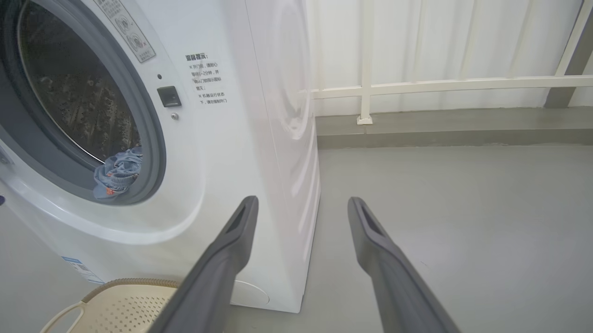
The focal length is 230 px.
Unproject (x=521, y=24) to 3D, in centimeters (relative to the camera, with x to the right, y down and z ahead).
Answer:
(89.6, -62.9, 84.6)

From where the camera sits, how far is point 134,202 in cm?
38.6

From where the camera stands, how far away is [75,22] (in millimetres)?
227

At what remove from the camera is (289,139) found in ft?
1.26

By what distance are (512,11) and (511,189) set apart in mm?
712

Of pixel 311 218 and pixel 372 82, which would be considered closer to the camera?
pixel 311 218

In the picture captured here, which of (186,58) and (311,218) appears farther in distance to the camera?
(311,218)

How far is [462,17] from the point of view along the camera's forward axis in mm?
882

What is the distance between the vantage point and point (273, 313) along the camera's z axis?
50.1 cm

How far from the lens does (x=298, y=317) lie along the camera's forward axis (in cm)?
48.7

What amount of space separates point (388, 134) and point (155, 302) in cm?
102.9

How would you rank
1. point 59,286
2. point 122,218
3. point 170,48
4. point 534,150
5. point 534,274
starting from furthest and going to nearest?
point 534,150 → point 59,286 → point 534,274 → point 122,218 → point 170,48

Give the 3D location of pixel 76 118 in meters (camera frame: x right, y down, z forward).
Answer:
(-0.539, -0.159, 0.539)

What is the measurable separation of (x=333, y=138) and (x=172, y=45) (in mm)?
942

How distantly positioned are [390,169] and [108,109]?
955mm

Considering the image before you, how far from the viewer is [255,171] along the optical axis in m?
0.27

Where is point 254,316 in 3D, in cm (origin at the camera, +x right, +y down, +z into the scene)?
(-9.5, 29.8, 50.3)

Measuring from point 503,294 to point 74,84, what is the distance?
109.6 cm

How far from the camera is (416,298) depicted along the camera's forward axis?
0.197 ft

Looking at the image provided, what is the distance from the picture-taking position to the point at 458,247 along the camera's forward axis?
0.58m

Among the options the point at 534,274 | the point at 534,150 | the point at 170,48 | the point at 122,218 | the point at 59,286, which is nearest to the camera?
the point at 170,48

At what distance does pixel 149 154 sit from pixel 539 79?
1.43m
